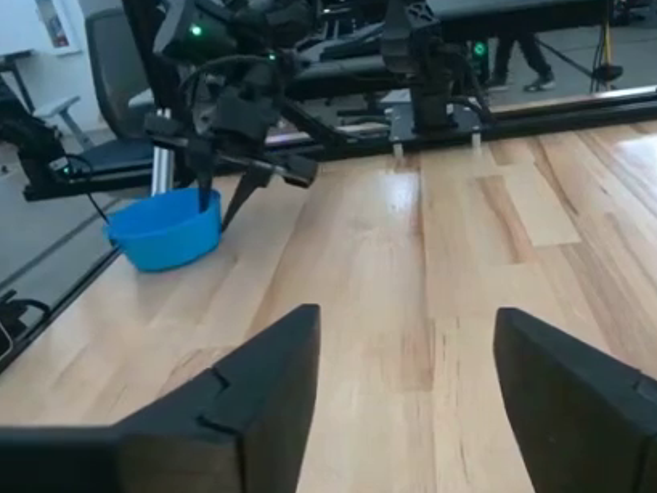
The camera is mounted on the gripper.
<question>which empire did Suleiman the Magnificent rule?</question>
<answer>Suleiman the Magnificent ruled the Ottoman Empire.</answer>
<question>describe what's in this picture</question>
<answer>A wrist camera view over a light wood tabletop, with two dark gripper jaws in the foreground, another black robot arm gripping or touching a blue bowl at the left, and black frame rails and a chair behind.</answer>
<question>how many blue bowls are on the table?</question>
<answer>There is one blue bowl on the table.</answer>
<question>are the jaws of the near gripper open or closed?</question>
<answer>The near gripper's jaws are open, with a clear gap between them.</answer>
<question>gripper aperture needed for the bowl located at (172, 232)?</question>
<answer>10.6cm</answer>
